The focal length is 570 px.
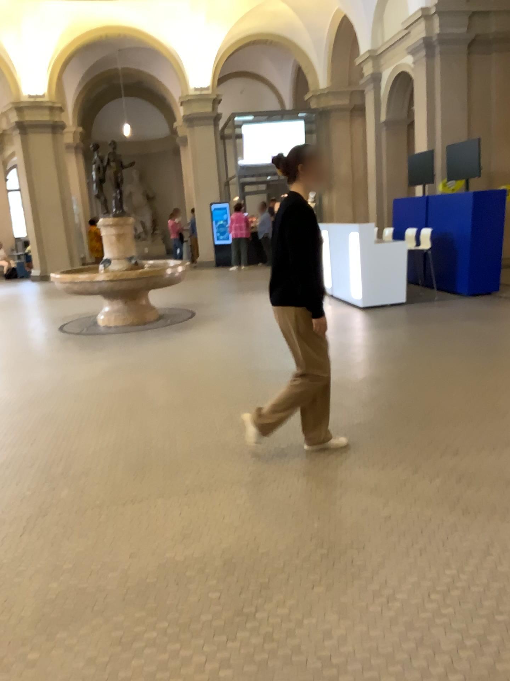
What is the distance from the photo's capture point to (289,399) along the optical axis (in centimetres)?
318

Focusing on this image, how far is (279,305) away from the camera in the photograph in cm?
307

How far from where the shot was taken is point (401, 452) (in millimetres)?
3285

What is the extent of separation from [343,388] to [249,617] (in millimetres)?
2654

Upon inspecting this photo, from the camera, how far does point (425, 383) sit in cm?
449

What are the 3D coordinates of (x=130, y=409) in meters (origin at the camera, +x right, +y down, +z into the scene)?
(-0.96, 0.54, 4.35)

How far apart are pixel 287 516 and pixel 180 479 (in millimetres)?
731

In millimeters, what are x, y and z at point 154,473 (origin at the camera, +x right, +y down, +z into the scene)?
(-580, 767, 3244)

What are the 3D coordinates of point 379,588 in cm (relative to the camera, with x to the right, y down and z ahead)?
(47, 94, 214)

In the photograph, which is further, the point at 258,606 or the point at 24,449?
the point at 24,449

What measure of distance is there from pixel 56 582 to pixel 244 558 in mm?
775

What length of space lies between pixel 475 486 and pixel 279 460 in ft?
3.48

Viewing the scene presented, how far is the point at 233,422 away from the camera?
12.9 feet

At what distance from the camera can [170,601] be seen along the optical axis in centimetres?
216

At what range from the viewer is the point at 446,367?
4.85 metres

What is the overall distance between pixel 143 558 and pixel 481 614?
134cm

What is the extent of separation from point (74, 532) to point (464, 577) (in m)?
1.73

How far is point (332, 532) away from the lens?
2.54 m

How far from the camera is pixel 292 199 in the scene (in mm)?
2928
